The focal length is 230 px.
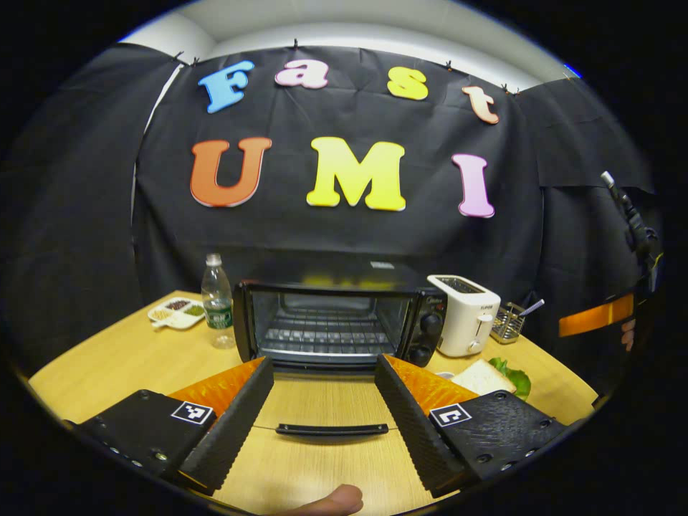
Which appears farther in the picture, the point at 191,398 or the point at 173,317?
the point at 173,317

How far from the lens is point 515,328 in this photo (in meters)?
0.492

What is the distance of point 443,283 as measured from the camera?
51.8 cm

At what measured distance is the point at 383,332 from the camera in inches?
18.01

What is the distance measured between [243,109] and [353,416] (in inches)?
43.96

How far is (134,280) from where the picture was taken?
0.618 meters

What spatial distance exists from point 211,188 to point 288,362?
719mm

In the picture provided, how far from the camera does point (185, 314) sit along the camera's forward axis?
1.599ft

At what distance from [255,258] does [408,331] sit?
0.613 metres

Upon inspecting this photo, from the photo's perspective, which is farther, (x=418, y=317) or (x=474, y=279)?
(x=474, y=279)

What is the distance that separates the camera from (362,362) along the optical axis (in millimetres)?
366

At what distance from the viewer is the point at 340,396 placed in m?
0.319

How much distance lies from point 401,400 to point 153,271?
39.71 inches

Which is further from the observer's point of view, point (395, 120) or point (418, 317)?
point (395, 120)

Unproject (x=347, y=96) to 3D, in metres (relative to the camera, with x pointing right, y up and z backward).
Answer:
(0.029, 0.756, -0.720)

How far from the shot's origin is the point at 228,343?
41.3 cm

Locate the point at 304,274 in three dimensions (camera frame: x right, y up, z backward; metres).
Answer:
(-0.069, -0.032, -0.399)
